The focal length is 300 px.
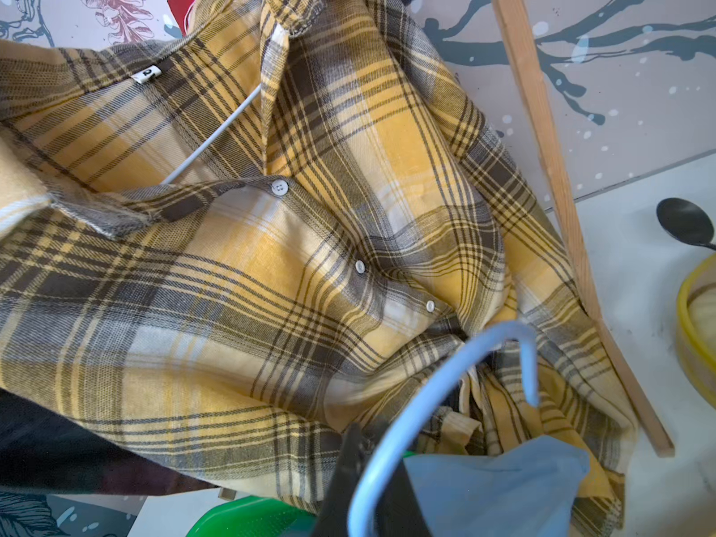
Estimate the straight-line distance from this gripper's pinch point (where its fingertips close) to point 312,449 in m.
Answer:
0.185

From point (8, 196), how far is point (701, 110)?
72.5 centimetres

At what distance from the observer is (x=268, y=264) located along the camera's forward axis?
0.823ft

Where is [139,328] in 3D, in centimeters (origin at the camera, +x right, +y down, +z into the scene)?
(-15.2, 3.9, 21.4)

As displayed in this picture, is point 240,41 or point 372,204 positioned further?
point 372,204

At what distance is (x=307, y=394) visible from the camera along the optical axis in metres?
0.297

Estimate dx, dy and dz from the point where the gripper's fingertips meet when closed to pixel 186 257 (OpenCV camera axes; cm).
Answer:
(-12.6, -5.7, 12.4)

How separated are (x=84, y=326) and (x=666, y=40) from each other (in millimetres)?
693

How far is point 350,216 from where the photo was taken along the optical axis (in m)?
0.280

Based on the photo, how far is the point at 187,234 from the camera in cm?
21.3

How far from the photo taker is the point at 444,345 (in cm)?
34.6

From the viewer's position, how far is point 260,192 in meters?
0.236

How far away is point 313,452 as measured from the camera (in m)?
0.252

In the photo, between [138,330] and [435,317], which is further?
[435,317]

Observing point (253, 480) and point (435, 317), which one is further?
point (435, 317)

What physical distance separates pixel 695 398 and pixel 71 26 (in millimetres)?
955

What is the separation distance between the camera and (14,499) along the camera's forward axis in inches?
21.86

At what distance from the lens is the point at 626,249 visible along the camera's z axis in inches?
15.44

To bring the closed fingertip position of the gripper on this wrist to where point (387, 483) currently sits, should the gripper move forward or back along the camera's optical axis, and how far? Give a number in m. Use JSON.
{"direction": "back", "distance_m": 0.026}

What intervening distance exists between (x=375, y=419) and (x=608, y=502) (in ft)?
0.678

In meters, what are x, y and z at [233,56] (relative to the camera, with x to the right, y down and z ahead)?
(-0.090, -0.143, 0.218)

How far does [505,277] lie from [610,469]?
0.590 feet

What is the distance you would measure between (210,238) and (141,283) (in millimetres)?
52

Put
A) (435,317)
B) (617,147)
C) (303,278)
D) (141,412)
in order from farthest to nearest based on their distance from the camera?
(617,147), (435,317), (303,278), (141,412)

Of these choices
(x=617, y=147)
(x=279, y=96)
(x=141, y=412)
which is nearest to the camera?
(x=141, y=412)

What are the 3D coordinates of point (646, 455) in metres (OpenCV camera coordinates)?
(0.262, 0.159, 0.267)

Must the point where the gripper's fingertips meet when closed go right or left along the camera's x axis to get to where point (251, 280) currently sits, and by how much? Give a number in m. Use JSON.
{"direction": "left", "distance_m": 0.090}
